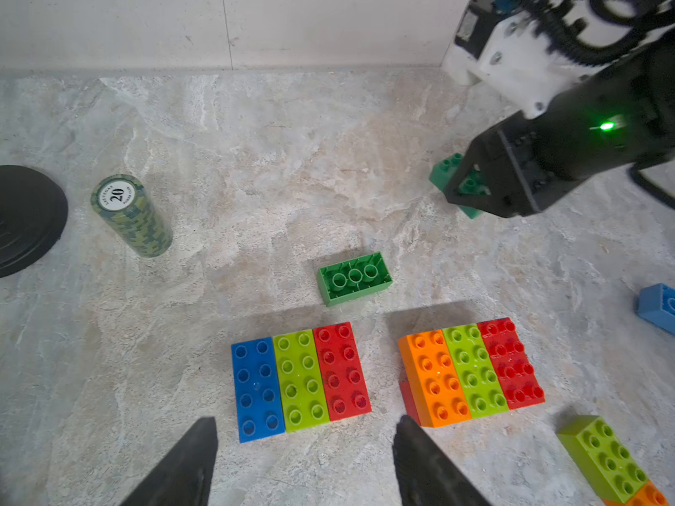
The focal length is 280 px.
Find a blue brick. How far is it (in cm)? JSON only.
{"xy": [259, 406], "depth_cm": 19.7}
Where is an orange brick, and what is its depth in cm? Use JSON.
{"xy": [441, 406], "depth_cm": 20.2}
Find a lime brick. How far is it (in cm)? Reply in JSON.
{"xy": [602, 457], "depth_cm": 21.8}
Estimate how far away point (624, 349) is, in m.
0.274
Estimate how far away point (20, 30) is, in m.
0.342
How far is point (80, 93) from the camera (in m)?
0.348
